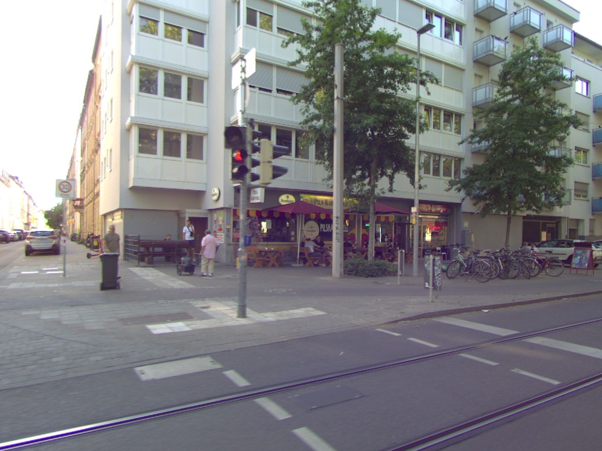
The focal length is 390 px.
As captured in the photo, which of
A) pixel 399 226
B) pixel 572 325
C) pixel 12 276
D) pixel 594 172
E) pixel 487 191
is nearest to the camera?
pixel 572 325

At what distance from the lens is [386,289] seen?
34.2ft

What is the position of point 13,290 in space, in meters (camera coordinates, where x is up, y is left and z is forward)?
(-1.51, 7.00, 9.22)

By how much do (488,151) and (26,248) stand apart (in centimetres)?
2710

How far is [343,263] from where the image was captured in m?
15.0

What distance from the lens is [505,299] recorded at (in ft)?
30.9

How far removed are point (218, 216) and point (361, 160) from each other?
6962mm

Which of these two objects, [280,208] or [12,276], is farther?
[280,208]

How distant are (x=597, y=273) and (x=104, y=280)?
727 inches

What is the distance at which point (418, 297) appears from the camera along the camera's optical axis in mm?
9231

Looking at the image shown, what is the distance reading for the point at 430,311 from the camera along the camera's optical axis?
7788 millimetres

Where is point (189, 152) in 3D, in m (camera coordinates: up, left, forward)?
(3.45, 5.47, 19.07)

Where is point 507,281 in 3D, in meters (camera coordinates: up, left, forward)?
(-1.74, -6.67, 12.94)

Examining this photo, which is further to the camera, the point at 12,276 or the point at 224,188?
the point at 224,188

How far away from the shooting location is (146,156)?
17872 millimetres

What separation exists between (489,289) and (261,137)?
7.56 m

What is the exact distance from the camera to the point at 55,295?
8499 millimetres

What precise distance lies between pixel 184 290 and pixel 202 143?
11.4 meters

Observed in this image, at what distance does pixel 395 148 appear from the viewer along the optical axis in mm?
15538

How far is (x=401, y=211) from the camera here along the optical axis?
2379 centimetres

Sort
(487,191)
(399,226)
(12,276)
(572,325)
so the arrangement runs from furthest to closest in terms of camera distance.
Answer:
1. (399,226)
2. (487,191)
3. (12,276)
4. (572,325)

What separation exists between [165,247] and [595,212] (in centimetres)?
3586

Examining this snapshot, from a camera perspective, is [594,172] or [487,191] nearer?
[487,191]
